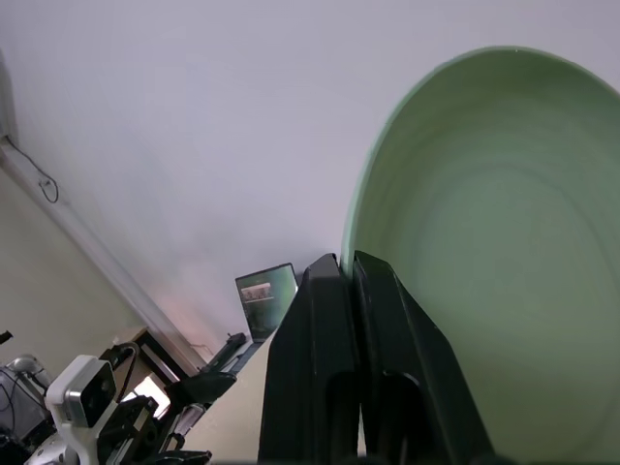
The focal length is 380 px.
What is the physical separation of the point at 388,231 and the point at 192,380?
28.9 cm

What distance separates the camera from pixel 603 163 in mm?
155

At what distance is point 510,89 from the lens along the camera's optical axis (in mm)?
136

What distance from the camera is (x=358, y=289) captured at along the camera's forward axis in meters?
0.081

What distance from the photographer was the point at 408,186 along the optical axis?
0.125 meters

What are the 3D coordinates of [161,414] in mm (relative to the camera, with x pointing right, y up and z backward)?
(-125, -157, -330)

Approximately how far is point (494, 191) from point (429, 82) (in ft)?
0.177

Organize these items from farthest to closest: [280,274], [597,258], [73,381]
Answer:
1. [280,274]
2. [73,381]
3. [597,258]

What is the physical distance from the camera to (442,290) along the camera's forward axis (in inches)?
5.02

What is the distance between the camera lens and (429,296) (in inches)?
4.93

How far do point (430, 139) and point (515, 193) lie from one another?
0.047m

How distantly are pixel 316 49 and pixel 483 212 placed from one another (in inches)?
23.34

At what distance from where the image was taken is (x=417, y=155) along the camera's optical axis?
0.410ft

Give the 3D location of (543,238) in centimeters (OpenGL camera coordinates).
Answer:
(9.4, -0.2, -14.9)

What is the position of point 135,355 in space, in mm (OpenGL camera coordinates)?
(-174, -124, -388)

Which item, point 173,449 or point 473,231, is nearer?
point 473,231

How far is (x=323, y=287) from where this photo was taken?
0.256ft

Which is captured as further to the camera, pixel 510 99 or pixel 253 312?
pixel 253 312

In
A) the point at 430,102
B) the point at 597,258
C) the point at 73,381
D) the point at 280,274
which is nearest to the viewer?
the point at 430,102

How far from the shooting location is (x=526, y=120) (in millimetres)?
146

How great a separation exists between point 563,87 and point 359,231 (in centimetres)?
10.9

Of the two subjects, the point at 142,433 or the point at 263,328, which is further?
the point at 263,328

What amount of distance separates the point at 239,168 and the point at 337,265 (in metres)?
0.872
